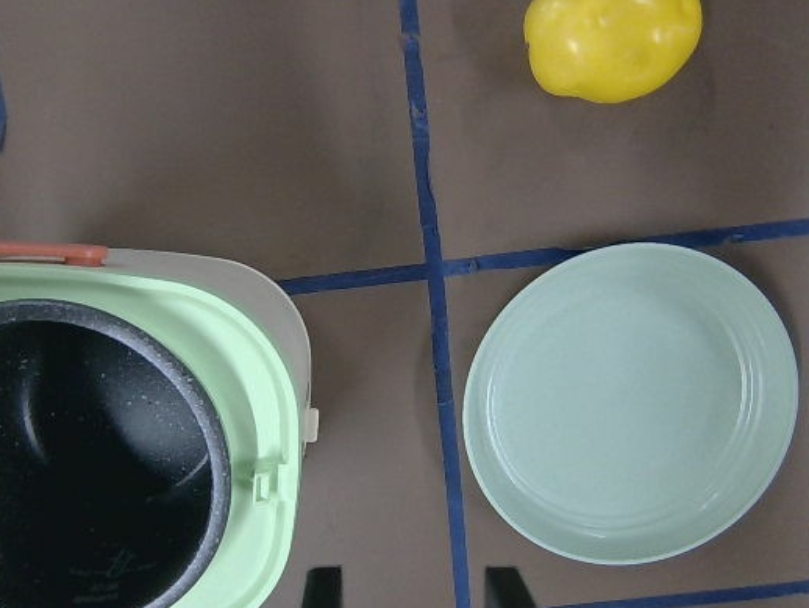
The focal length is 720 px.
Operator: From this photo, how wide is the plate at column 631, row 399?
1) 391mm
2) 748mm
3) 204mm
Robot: 3
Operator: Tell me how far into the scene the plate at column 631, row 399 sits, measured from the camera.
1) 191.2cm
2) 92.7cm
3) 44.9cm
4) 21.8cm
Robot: 3
